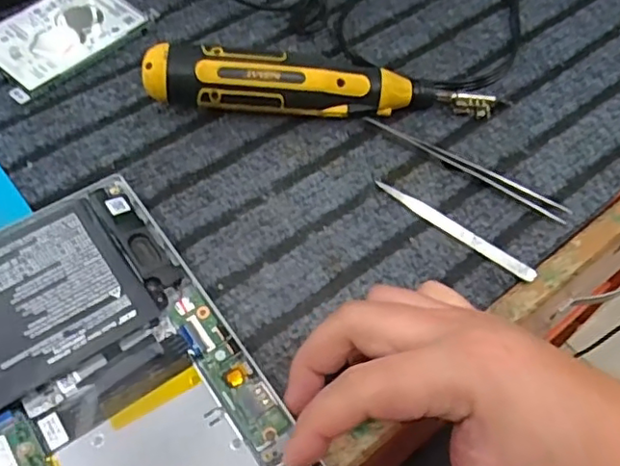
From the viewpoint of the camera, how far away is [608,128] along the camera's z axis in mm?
388

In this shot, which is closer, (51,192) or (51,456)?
(51,456)

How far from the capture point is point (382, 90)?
1.217 ft

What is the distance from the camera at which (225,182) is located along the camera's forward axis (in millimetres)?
356

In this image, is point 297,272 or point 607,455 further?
point 297,272

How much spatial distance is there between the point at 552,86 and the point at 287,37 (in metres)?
0.18

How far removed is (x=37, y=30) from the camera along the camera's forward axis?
405 mm

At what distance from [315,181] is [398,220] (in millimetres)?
54

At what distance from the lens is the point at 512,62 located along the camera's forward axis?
419 mm

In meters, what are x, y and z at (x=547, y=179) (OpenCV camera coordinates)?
(0.143, -0.032, 0.365)

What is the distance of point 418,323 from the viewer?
250mm

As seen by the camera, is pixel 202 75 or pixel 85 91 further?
pixel 85 91

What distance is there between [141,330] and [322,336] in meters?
0.09

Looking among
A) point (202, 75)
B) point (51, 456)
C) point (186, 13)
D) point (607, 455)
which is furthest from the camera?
point (186, 13)

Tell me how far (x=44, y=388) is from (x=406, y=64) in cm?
29.9

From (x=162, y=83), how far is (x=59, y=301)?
14.0 centimetres

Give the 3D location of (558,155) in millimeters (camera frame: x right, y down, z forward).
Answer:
(154, -48, 375)

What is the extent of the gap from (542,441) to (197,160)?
242mm

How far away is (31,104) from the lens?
37.9cm

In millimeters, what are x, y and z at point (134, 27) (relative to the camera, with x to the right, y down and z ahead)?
(-120, -140, 415)

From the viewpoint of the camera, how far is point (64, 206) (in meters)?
0.33

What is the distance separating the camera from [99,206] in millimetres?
322

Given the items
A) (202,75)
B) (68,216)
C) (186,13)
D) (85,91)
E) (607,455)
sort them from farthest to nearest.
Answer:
(186,13)
(85,91)
(202,75)
(68,216)
(607,455)
